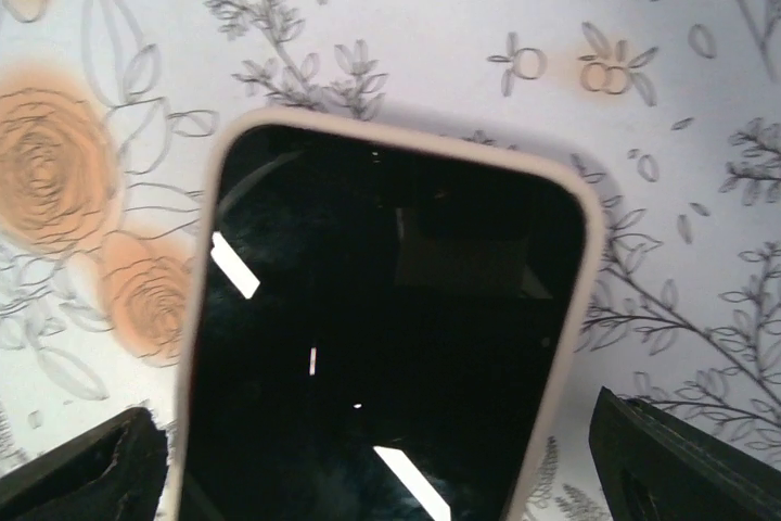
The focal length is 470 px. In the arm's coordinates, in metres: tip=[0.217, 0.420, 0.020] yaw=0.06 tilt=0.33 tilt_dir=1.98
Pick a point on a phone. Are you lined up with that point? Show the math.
Phone: at (382, 327)
Going straight down, the gripper lands at: (390, 416)
Offset right in the image ≈ -0.002 m
Offset up in the image ≈ 0.021 m
Image right, in the arm's axes = (cos(yaw), sin(yaw)) = (cos(0.06), sin(0.06)) = (0.998, 0.060)
Image up, in the arm's axes = (-sin(yaw), cos(yaw)) = (-0.060, 0.998)
Move = offset right * image right + offset up * image up = -0.002 * (0.998, 0.060) + 0.021 * (-0.060, 0.998) = (-0.003, 0.021) m
Goal = tip + move = (0.217, 0.420) + (-0.003, 0.021) = (0.214, 0.441) m
Distance to move = sqrt((-0.003)^2 + 0.021^2) = 0.021 m
Lined up (within 0.02 m)? 0.021 >= 0.02, so no
